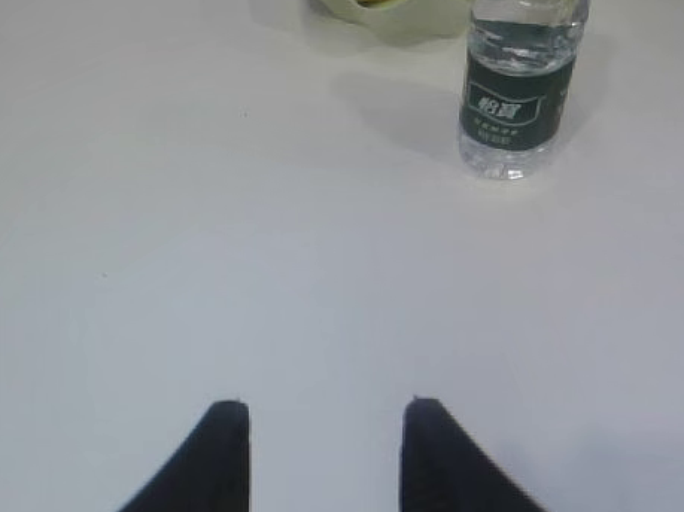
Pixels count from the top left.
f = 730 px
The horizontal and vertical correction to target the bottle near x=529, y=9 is 10.4 cm right and 6.1 cm up.
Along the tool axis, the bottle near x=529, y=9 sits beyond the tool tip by 28.9 cm.
